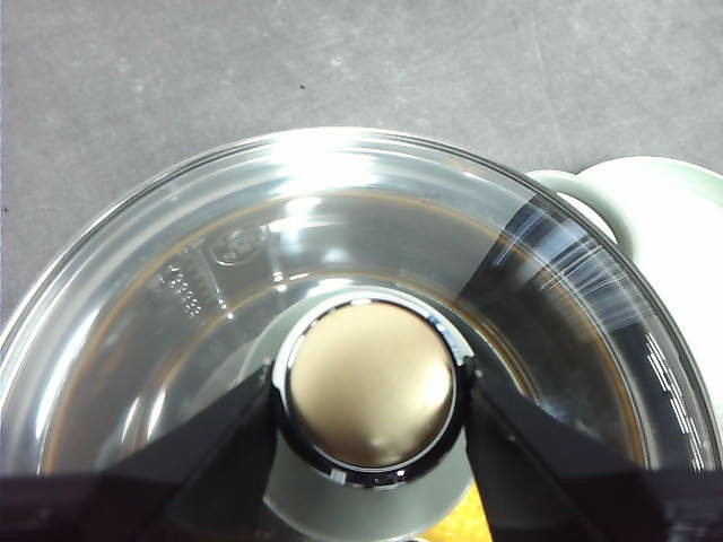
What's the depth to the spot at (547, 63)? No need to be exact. About 45 cm
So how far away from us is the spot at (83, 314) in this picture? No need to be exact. About 18 cm
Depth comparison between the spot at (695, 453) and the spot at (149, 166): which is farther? The spot at (149, 166)
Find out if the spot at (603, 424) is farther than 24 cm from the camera No
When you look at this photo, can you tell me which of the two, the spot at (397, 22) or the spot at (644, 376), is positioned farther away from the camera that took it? The spot at (397, 22)
